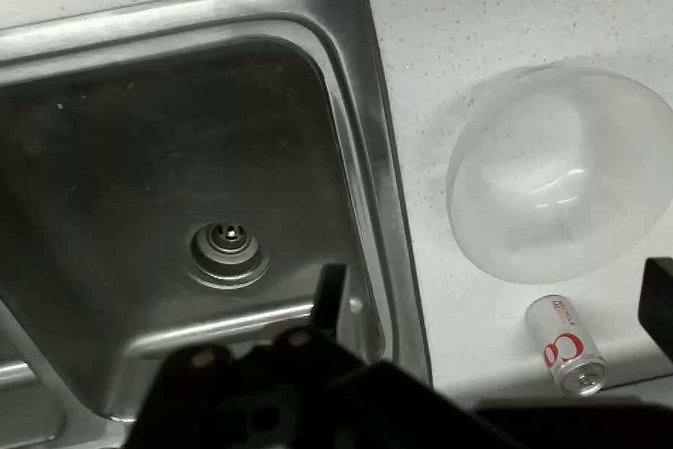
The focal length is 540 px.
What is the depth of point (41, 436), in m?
0.66
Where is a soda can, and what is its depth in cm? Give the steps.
Pixel: (562, 343)
Edge pixels: (543, 359), (587, 333)
Size in the image = √((587 − 543)² + (359 − 333)²) = 51 px
Real size ≈ 5.6 cm
Depth = focal length × real size / size in the image = 540 × 5.6 / 51 = 59.3 cm
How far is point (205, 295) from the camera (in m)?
0.72
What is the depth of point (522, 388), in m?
0.73
